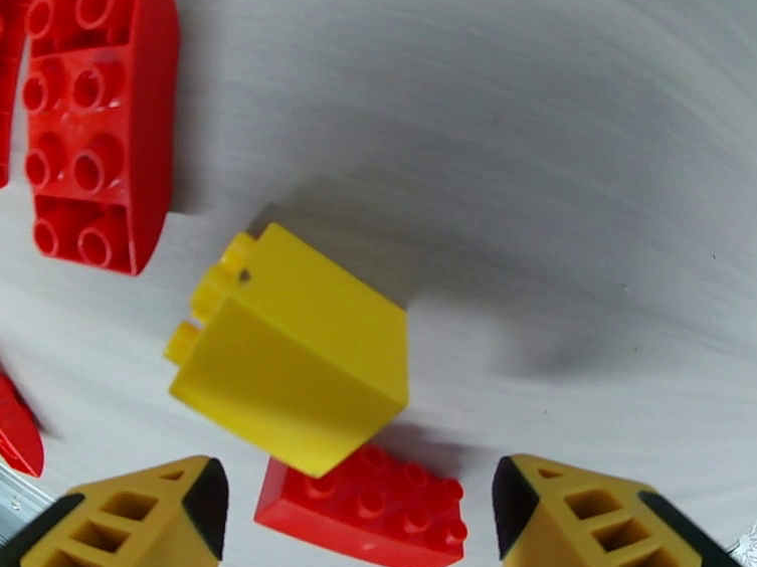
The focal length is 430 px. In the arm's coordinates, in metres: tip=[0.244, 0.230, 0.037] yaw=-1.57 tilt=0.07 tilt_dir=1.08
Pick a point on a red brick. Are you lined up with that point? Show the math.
Red brick: pixel (366, 516)
Where the gripper would land: (380, 403)
Gap right in the image ~ -0.002 m
Gap up in the image ~ -0.019 m
Image right, in the arm's axes = (cos(yaw), sin(yaw)) = (cos(-1.57), sin(-1.57)) = (0.001, -1.000)
Image up, in the arm's axes = (-sin(yaw), cos(yaw)) = (1.000, 0.001)
Move = gap right * image right + gap up * image up = -0.002 * (0.001, -1.000) + (-0.019) * (1.000, 0.001) = (-0.019, 0.002) m
Goal = tip + move = (0.244, 0.230) + (-0.019, 0.002) = (0.225, 0.232) m
Length of the move = sqrt((-0.019)**2 + 0.002**2) = 0.019 m
Lined up (within 0.02 m)? 0.019 < 0.02, so yes
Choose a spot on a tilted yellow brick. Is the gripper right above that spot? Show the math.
Tilted yellow brick: pixel (295, 365)
Where the gripper would land: (380, 403)
Gap right in the image ~ -0.012 m
Gap up in the image ~ 0.040 m
Image right, in the arm's axes = (cos(yaw), sin(yaw)) = (cos(-1.57), sin(-1.57)) = (0.001, -1.000)
Image up, in the arm's axes = (-sin(yaw), cos(yaw)) = (1.000, 0.001)
Move = gap right * image right + gap up * image up = -0.012 * (0.001, -1.000) + 0.040 * (1.000, 0.001) = (0.040, 0.012) m
Goal = tip + move = (0.244, 0.230) + (0.040, 0.012) = (0.284, 0.242) m
Length of the move = sqrt(0.040**2 + 0.012**2) = 0.042 m
Lined up (within 0.02 m)? 0.042 >= 0.02, so no
